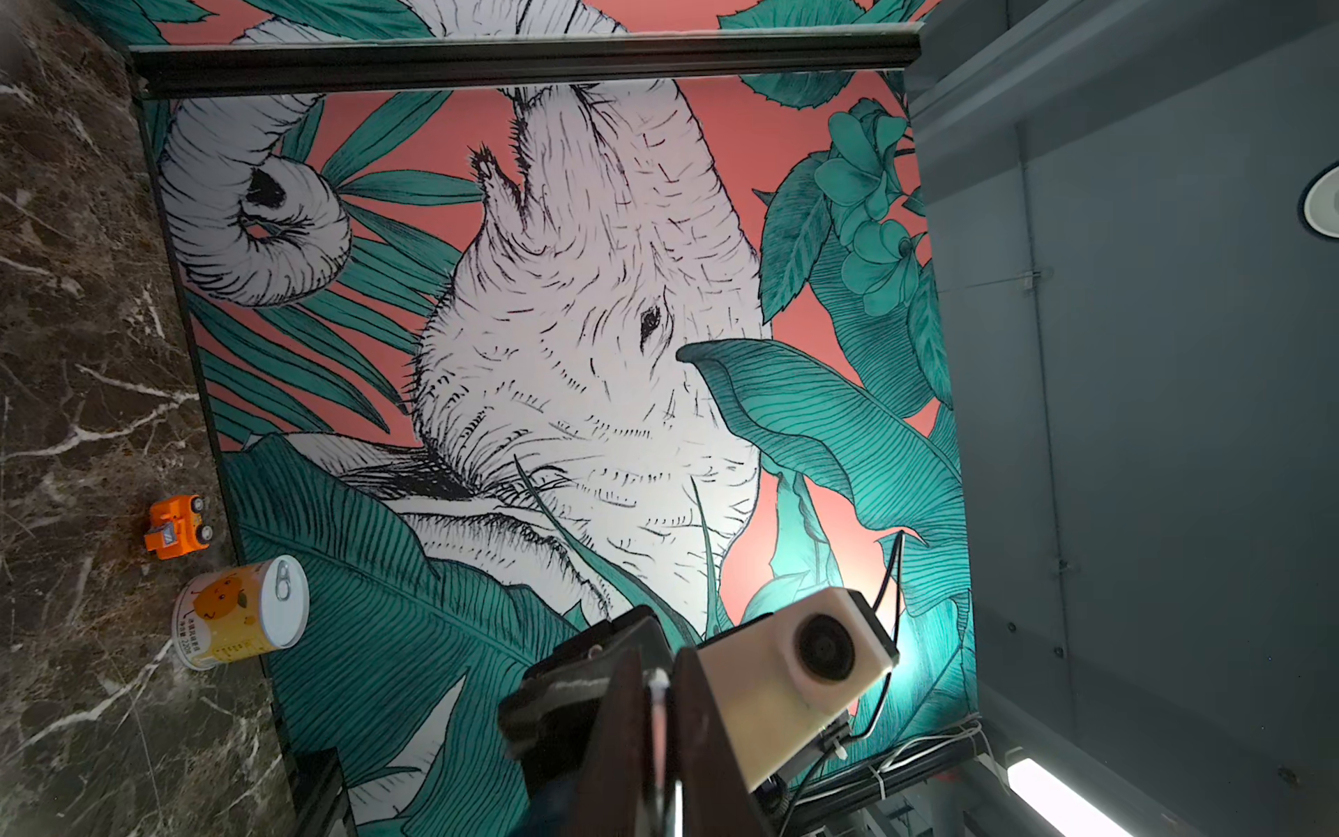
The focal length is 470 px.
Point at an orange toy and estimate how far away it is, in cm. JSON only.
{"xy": [178, 533], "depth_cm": 37.0}
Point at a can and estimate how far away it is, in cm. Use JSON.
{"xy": [239, 614], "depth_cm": 38.4}
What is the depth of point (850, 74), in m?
0.702
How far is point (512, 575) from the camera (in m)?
0.604
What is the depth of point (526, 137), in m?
0.596
